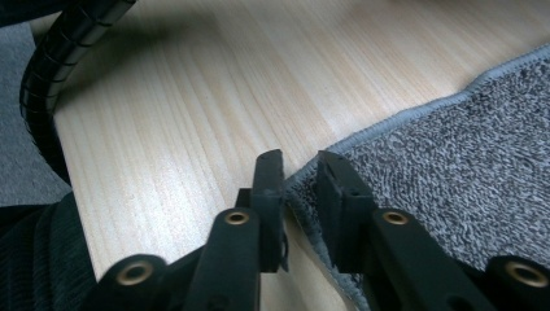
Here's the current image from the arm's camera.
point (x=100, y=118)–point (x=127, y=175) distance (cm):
3
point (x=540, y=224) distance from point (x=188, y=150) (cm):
15
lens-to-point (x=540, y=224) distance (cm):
11
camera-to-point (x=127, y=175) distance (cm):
12
